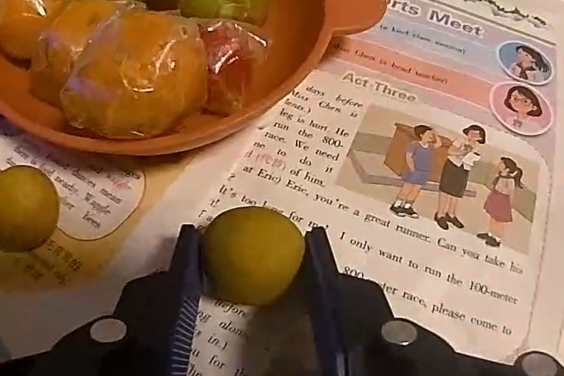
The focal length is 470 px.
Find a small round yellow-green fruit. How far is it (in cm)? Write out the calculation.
Position in the image: (250, 248)
Endpoints: (203, 256), (303, 256)
Size in the image = 303 - 203 = 100 px
Real size ≈ 2.5 cm
Depth = focal length × real size / size in the image = 470 × 2.5 / 100 = 11.8 cm
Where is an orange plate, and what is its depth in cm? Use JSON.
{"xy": [323, 1], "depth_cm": 16.3}
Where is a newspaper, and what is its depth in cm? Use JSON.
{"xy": [439, 140], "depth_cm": 15.5}
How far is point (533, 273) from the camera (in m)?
0.121
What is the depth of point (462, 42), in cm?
18.7
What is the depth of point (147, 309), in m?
0.087
